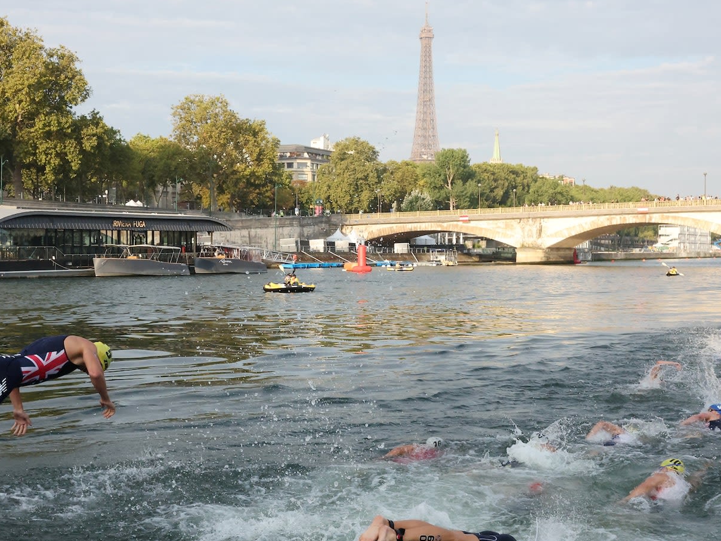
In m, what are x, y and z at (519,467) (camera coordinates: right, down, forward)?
(2.16, 2.68, 12.00)

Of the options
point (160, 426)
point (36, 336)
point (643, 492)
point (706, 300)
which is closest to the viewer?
point (643, 492)

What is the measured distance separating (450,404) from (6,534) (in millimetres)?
9254

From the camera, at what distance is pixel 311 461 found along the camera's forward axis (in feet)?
39.5

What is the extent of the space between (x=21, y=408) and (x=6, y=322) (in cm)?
2267

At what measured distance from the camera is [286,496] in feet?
34.4

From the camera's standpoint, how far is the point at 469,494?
1070cm

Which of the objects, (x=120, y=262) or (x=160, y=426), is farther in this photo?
(x=120, y=262)

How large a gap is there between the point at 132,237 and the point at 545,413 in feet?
217

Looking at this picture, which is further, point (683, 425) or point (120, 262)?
point (120, 262)

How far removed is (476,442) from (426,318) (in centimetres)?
2241

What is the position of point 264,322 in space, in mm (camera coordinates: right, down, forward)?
(-3644, 1990, 32633)

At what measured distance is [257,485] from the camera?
10860 mm

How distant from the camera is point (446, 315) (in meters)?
37.2

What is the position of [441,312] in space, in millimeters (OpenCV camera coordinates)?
(3527, 1869, 38578)

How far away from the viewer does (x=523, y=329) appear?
31.0m

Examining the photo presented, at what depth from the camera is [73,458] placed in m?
11.8

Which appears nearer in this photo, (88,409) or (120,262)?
(88,409)

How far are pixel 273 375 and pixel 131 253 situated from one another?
189ft

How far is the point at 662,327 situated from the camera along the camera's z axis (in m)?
31.6

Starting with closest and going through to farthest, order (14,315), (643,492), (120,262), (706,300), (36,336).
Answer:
(643,492) → (36,336) → (14,315) → (706,300) → (120,262)

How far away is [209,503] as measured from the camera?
10130 mm

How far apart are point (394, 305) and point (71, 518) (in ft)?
112
